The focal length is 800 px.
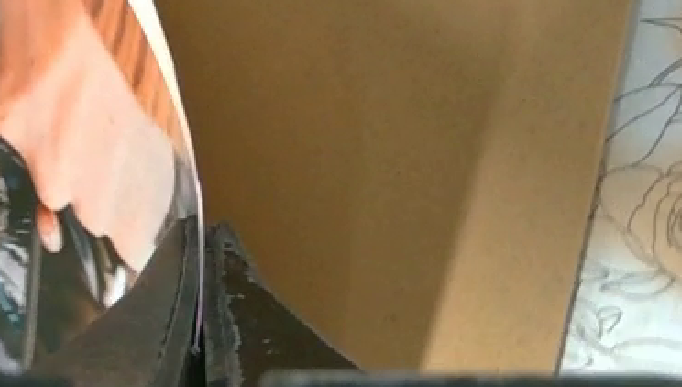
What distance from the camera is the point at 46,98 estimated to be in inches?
10.19

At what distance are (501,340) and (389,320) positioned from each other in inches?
1.13

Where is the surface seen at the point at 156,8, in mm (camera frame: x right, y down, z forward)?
(-53, -53, 219)

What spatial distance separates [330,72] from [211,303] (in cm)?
10.6

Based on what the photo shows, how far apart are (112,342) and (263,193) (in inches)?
5.28

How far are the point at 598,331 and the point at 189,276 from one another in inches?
4.16

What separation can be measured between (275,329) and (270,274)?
133 mm

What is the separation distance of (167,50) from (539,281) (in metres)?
0.11

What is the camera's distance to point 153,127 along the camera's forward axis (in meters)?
0.23

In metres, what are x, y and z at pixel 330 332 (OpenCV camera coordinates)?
(-0.004, 0.037, 0.219)

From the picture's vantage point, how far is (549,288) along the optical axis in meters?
0.18

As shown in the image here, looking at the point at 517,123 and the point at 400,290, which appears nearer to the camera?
the point at 517,123

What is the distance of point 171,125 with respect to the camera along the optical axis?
0.23 metres

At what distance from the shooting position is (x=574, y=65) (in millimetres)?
165

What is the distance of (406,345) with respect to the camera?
0.677 feet

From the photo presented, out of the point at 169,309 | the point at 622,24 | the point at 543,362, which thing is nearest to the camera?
the point at 169,309

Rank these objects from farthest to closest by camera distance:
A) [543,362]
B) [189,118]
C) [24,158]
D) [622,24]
[24,158], [189,118], [543,362], [622,24]

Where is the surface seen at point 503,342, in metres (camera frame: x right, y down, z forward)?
(0.036, 0.033, 0.192)

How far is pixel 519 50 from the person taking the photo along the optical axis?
170mm

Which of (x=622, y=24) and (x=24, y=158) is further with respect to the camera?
(x=24, y=158)

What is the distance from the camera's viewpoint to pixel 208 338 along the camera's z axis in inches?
3.61

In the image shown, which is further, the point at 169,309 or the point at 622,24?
the point at 622,24

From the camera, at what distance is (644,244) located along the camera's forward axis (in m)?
0.17
